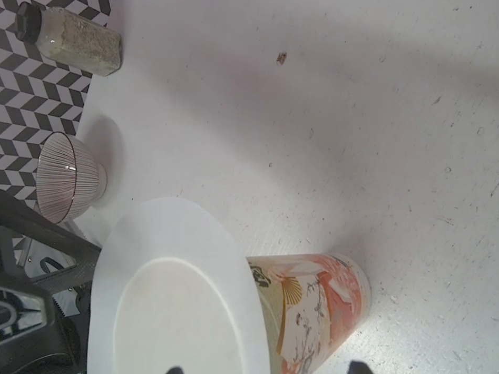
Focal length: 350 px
open gripper how much for the black-capped jar located at <71, 38>?
a) 59 mm b) 123 mm

a

Depth-wise, the leak-proof paper located at <177, 336> or the striped bowl located at <71, 175>: which comes first?
a) the leak-proof paper b) the striped bowl

a

Say the depth of the black-capped jar located at <71, 38>.
a) 415 mm b) 87 mm c) 190 mm

a

